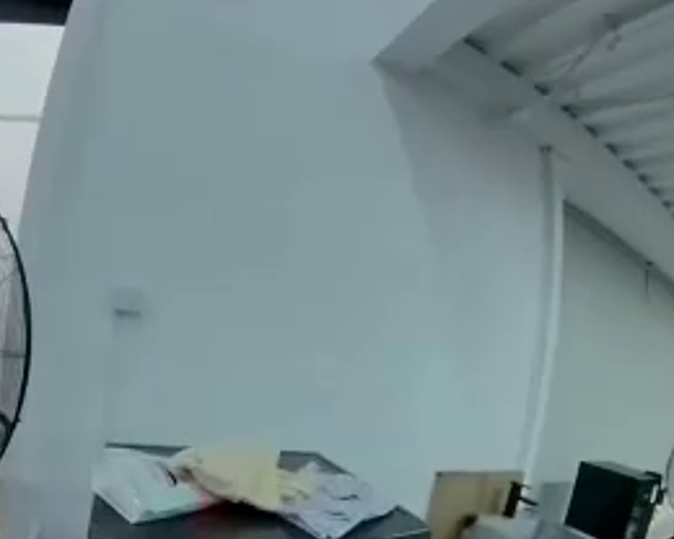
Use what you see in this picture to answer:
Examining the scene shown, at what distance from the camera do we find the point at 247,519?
54.3cm

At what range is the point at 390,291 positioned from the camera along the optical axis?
157.5 centimetres

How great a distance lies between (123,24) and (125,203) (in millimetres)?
707

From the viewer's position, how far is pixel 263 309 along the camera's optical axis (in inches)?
51.52

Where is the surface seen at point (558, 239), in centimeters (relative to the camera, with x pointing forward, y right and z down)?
(216.9, 119.0, -19.8)

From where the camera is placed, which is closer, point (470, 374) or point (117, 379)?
point (117, 379)

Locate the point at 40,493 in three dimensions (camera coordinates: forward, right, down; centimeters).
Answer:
(83.8, -90.0, 67.0)

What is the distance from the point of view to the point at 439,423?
163.3cm

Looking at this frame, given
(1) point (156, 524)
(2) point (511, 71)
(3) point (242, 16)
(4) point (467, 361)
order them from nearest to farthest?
(1) point (156, 524)
(3) point (242, 16)
(4) point (467, 361)
(2) point (511, 71)

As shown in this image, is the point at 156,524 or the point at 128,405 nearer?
the point at 156,524

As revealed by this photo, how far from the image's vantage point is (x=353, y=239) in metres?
1.526

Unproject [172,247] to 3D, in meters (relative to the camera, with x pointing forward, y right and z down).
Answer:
(1.197, -0.513, -0.088)

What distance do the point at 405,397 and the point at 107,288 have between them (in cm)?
118.8

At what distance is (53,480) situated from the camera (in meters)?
0.869

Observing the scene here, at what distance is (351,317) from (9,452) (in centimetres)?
127.4

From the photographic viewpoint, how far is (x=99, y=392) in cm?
100.8

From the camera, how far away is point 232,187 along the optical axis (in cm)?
132.5

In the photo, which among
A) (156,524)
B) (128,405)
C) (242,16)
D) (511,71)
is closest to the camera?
(156,524)

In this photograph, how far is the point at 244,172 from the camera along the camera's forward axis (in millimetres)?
1357

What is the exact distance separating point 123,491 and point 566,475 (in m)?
2.695

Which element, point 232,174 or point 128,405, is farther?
point 232,174

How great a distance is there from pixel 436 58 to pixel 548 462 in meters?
2.166

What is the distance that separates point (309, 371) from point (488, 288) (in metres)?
0.979
